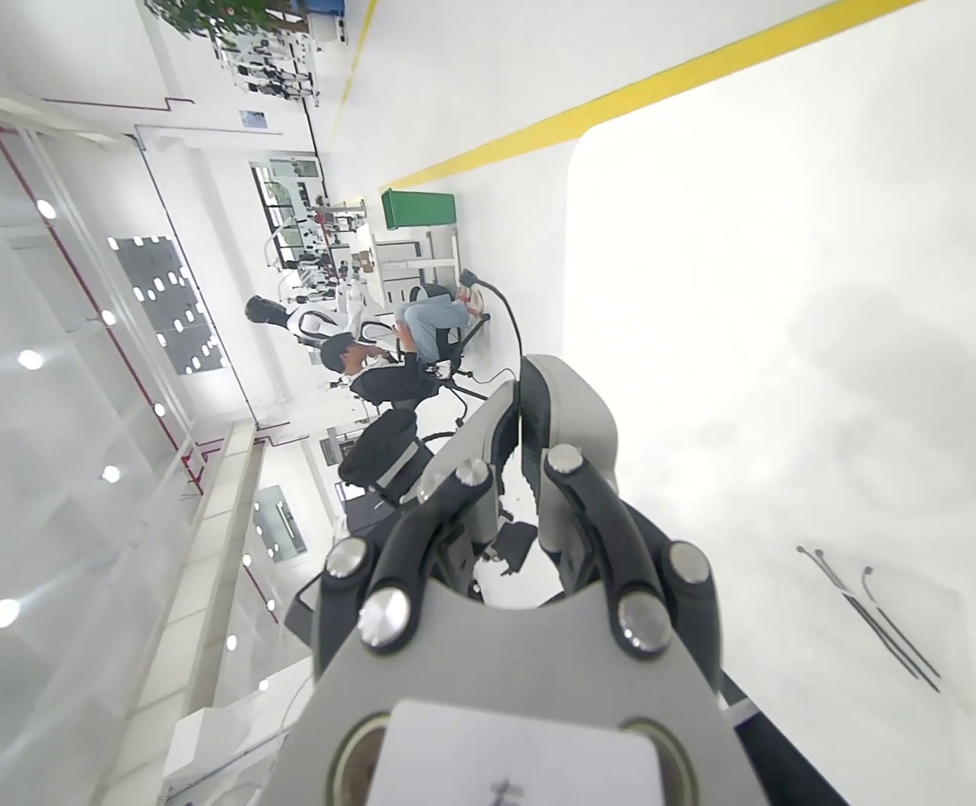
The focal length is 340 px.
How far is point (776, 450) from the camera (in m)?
0.29
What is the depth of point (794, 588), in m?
0.31
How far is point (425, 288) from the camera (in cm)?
284.2
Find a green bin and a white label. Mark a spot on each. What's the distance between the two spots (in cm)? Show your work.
Green bin: pixel (405, 208), depth ~ 229.2 cm
White label: pixel (442, 754), depth ~ 4.3 cm
Offset in the image plane ~ 140.2 cm
Depth offset = 229.2 - 4.3 = 224.9 cm
Distance = sqrt(offset in the image plane**2 + depth offset**2) = sqrt(140.2**2 + 224.9**2) = 265.0 cm
